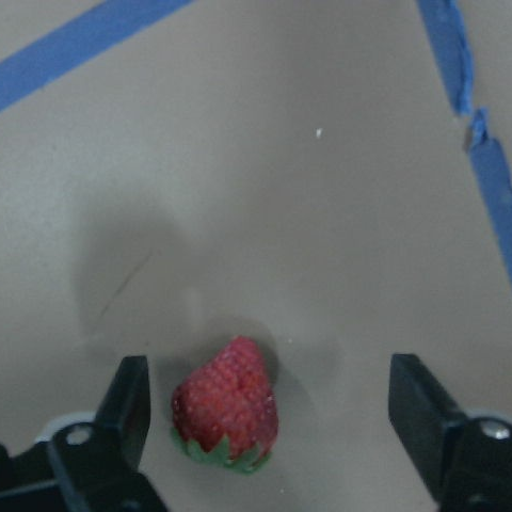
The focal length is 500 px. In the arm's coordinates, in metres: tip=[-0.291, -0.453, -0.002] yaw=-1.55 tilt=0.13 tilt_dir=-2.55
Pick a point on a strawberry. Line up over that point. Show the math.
Strawberry: pixel (223, 404)
Spot straight below the gripper: (269, 375)
Gap right in the image ~ -0.016 m
Gap up in the image ~ 0.004 m
Image right, in the arm's axes = (cos(yaw), sin(yaw)) = (cos(-1.55), sin(-1.55)) = (0.021, -1.000)
Image up, in the arm's axes = (-sin(yaw), cos(yaw)) = (1.000, 0.021)
Move = gap right * image right + gap up * image up = -0.016 * (0.021, -1.000) + 0.004 * (1.000, 0.021) = (0.004, 0.016) m
Goal = tip + move = (-0.291, -0.453) + (0.004, 0.016) = (-0.287, -0.437) m
Distance to move = sqrt(0.004**2 + 0.016**2) = 0.016 m
Lined up to begin with (within 0.02 m)? 0.016 < 0.02, so yes
